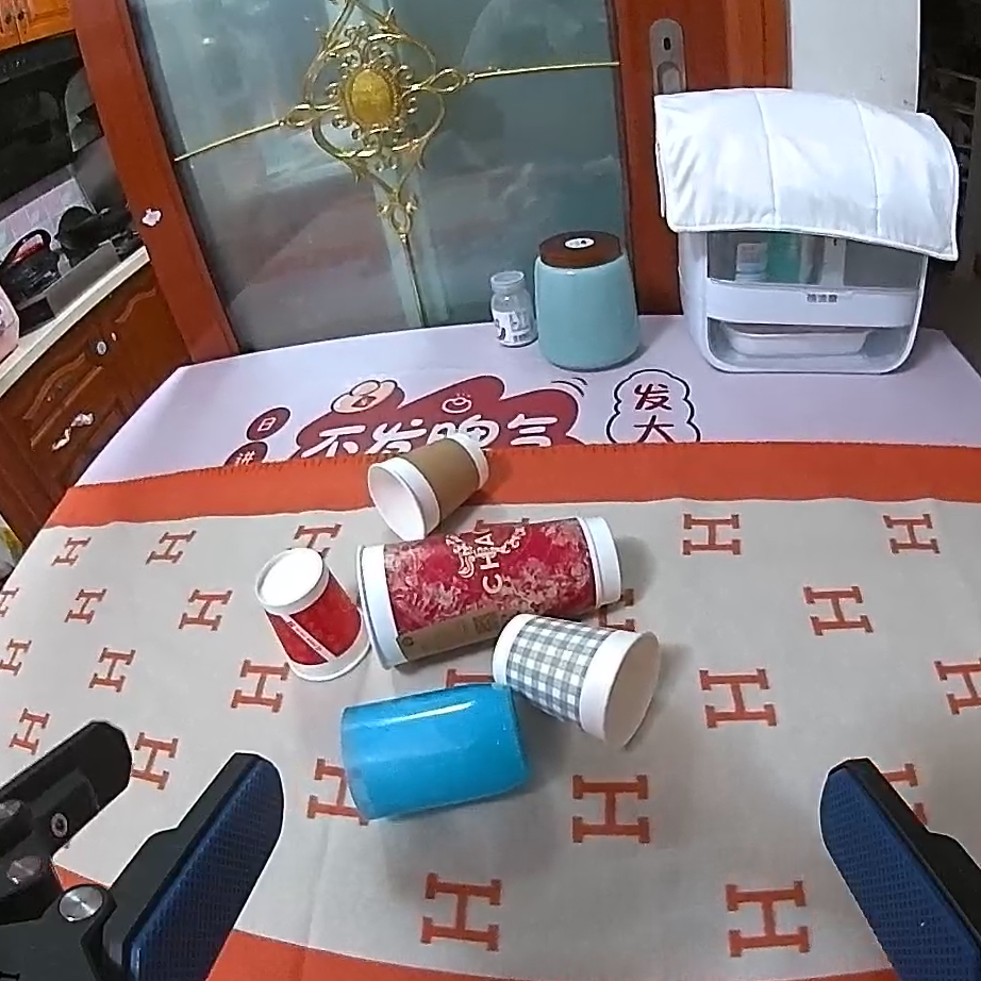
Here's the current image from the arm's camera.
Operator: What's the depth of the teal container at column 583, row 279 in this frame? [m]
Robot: 0.630
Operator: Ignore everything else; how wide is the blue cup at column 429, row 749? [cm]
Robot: 7.0
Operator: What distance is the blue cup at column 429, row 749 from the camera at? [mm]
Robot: 365
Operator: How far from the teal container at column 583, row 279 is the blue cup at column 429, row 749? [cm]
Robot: 50.3
